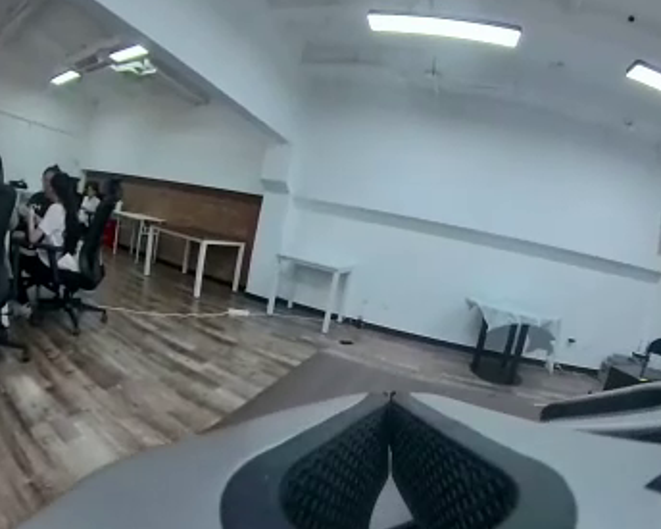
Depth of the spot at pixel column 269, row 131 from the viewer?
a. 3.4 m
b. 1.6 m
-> a
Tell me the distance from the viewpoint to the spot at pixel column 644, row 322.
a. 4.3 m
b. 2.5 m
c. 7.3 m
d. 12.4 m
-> b
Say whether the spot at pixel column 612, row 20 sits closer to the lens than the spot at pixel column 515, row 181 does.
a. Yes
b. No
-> a
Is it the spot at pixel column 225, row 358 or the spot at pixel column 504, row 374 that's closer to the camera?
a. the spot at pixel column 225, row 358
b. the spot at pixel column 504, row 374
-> a
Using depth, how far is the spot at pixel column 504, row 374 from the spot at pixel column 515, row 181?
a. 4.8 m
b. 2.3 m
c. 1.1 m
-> b
